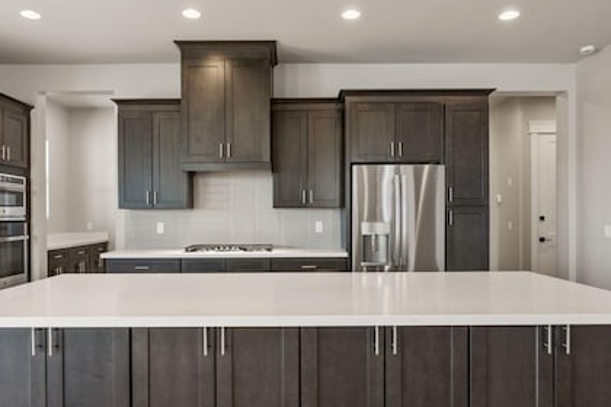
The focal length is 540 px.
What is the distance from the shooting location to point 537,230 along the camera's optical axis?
286 inches

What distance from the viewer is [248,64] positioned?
498 cm

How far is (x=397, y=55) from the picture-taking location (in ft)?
17.4

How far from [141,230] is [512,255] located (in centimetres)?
505

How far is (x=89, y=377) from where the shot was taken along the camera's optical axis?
2111 millimetres

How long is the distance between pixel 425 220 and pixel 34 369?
363cm

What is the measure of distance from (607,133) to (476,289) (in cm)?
346

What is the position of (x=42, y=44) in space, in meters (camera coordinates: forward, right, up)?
(4.89, -2.38, 1.44)

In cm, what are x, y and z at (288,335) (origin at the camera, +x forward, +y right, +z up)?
(214, -7, -53)

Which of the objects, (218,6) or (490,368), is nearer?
(490,368)

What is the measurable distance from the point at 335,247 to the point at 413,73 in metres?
1.97

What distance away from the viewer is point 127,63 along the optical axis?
5522 millimetres

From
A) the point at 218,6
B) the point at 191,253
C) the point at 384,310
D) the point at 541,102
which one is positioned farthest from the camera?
the point at 541,102

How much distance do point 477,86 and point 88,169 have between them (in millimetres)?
5532

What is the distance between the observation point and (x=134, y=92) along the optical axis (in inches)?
218

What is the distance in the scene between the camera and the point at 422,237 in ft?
16.2

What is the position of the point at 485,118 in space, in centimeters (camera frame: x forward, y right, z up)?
(508, 168, 79)

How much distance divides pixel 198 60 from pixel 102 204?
12.7 feet

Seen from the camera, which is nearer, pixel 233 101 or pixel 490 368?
pixel 490 368

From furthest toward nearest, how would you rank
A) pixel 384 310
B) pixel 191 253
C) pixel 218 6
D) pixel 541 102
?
pixel 541 102, pixel 191 253, pixel 218 6, pixel 384 310

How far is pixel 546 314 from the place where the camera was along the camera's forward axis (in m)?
1.97

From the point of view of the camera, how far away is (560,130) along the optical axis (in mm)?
5814

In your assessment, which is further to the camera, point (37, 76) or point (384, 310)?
point (37, 76)
